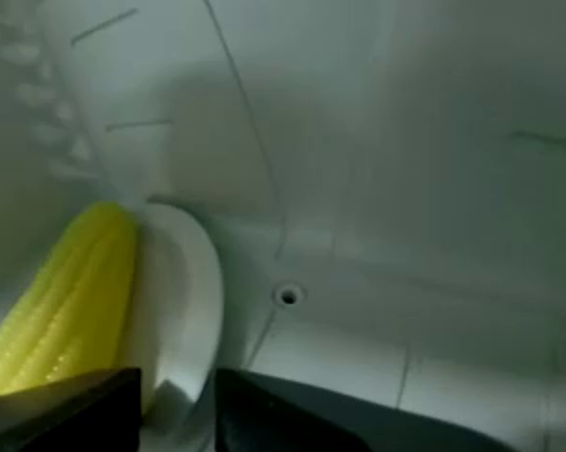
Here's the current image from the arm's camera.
Give the depth of the spot at pixel (6, 133) relative to the camera.
=> 12.3 centimeters
Please estimate how far the spot at pixel (78, 188) lies from the spot at pixel (6, 133).
=> 7.1 centimeters
how far away is the spot at pixel (272, 175) from the camera in this shot
=> 14.8 centimeters
Which one is closer to the lens, the spot at pixel (175, 80) or the spot at pixel (78, 188), in this image?
=> the spot at pixel (175, 80)
Hey, which is nearer the camera, the spot at pixel (257, 88) or the spot at pixel (245, 14)?
=> the spot at pixel (245, 14)
Range to the spot at pixel (76, 147)?
=> 17.2 centimeters
